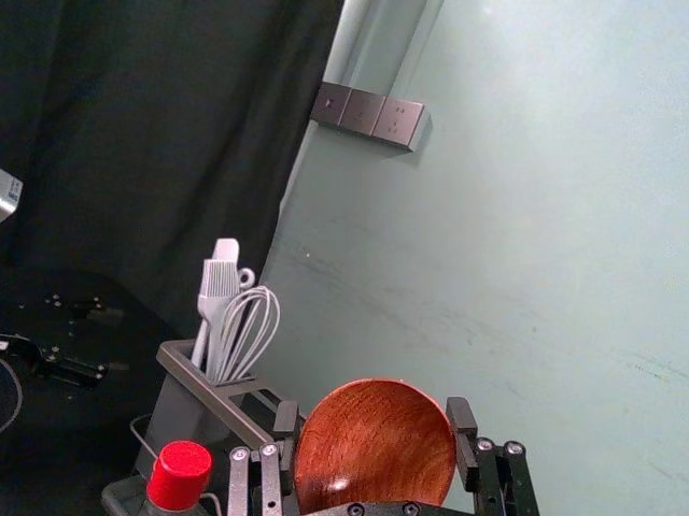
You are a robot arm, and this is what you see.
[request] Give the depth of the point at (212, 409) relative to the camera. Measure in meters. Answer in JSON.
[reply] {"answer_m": 0.319}
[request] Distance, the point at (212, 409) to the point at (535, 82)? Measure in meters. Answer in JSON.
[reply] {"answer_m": 0.753}
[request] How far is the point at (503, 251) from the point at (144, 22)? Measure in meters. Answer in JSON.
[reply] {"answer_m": 0.752}
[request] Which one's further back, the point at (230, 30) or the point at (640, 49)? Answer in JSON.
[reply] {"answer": "point at (230, 30)"}
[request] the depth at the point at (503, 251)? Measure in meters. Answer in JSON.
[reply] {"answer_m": 0.769}
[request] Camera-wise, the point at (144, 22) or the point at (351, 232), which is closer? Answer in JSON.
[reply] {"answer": "point at (144, 22)"}
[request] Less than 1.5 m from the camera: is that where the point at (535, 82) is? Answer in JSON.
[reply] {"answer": true}
